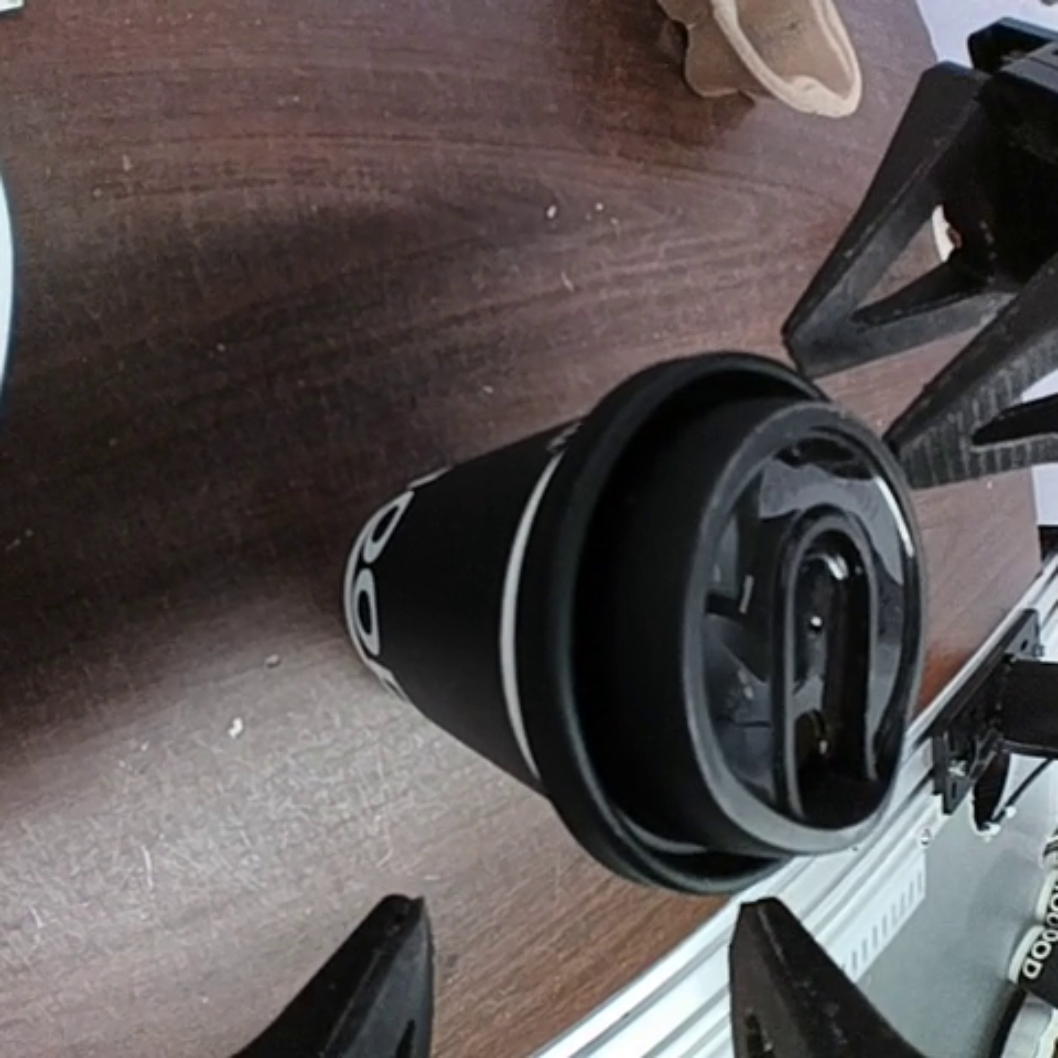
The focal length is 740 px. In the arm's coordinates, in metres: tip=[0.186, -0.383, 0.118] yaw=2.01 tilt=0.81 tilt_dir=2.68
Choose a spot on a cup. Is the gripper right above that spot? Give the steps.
Cup: at (655, 605)
Where the gripper would land: (312, 767)
Gap right in the picture ~ 0.003 m
Gap up in the picture ~ 0.046 m
Picture right, in the arm's axes = (cos(yaw), sin(yaw)) = (cos(2.01), sin(2.01)) = (-0.425, 0.905)
Picture up, in the arm's axes = (-sin(yaw), cos(yaw)) = (-0.905, -0.425)
Move = gap right * picture right + gap up * picture up = 0.003 * (-0.425, 0.905) + 0.046 * (-0.905, -0.425) = (-0.043, -0.017) m
Target = tip + move = (0.186, -0.383) + (-0.043, -0.017) = (0.143, -0.400) m
Distance to move = sqrt((-0.043)**2 + (-0.017)**2) = 0.046 m
Lined up (within 0.02 m)? 0.046 >= 0.02, so no
